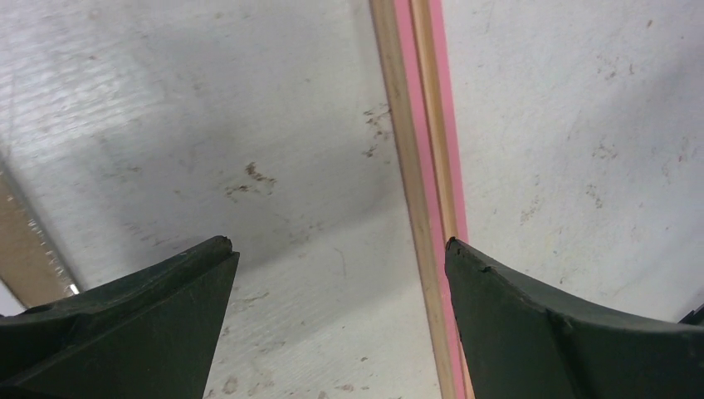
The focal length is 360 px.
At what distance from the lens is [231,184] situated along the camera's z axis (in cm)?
15.1

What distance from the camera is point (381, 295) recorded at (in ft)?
0.668

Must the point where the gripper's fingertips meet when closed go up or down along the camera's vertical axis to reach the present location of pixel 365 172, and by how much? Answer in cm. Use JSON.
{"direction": "up", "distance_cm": 3.2}

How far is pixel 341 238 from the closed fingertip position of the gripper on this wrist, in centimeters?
3.2

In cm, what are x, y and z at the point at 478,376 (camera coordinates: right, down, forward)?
(3.9, 5.3, 10.9)

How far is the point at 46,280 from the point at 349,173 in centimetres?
12.6

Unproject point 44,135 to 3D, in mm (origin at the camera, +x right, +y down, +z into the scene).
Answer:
(-103, -23, 120)

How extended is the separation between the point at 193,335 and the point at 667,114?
0.348 meters

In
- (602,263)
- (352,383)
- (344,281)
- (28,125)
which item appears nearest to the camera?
(28,125)

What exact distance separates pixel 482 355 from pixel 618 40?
231 millimetres

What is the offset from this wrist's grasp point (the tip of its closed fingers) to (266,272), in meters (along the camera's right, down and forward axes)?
(-0.034, 0.015, 0.020)

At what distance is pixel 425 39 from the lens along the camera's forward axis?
168 mm

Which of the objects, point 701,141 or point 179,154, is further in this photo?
point 701,141

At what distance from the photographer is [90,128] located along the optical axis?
12.4 cm

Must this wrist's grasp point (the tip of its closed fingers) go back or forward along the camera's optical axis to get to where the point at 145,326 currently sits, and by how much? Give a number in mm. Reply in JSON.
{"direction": "back", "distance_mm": 64}

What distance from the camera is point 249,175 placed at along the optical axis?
0.153m

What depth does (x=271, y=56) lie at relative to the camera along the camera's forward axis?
5.61 inches

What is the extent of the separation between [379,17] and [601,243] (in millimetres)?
254

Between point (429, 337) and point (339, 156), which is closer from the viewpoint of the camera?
point (339, 156)

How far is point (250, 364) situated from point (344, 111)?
0.133m

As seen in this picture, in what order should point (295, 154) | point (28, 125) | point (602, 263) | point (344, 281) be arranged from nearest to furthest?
1. point (28, 125)
2. point (295, 154)
3. point (344, 281)
4. point (602, 263)

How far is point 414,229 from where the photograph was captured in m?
0.200

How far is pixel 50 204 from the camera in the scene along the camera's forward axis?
0.412 feet

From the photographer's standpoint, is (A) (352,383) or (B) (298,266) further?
(A) (352,383)

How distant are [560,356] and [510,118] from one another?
169mm

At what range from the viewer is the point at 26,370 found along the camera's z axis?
5.6cm

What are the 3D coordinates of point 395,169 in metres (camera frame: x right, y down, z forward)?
(0.023, -0.017, 0.183)
